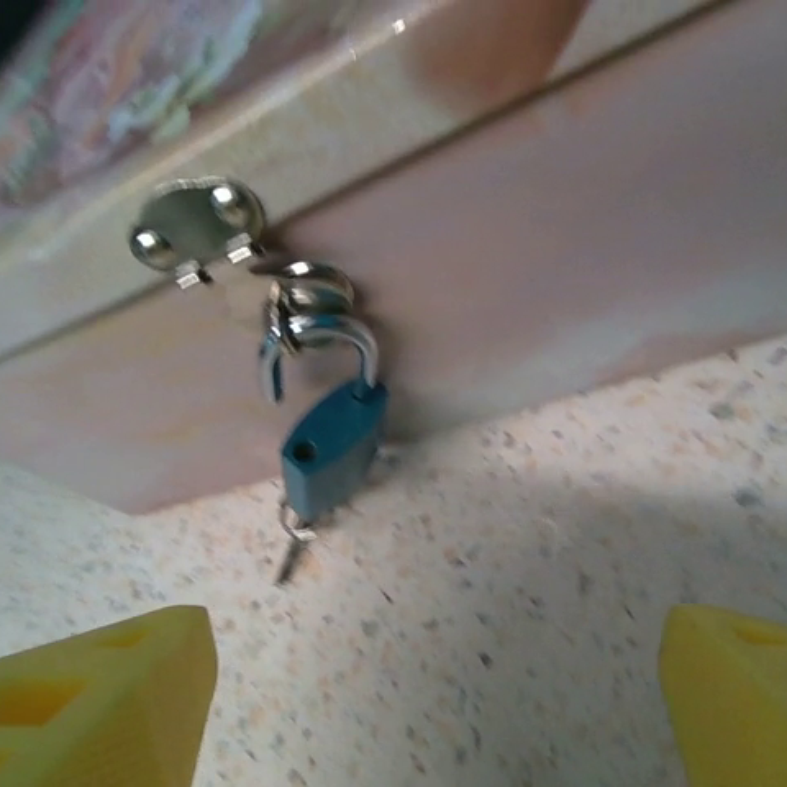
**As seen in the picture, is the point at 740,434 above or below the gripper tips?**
Above

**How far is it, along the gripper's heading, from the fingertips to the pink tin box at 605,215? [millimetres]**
About 31 millimetres

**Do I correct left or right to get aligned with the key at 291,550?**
Left

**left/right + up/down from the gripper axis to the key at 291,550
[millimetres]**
Left 35 millimetres; down 30 millimetres

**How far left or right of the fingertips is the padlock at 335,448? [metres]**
Left 0.019 metres

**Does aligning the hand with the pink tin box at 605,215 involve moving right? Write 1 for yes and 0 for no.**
1

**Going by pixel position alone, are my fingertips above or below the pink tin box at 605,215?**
Below

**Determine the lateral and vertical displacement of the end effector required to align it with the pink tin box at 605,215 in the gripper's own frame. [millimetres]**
Right 25 millimetres; up 54 millimetres

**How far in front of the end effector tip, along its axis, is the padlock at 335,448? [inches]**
About 1.5 inches

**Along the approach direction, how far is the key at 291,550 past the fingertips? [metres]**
About 0.056 metres

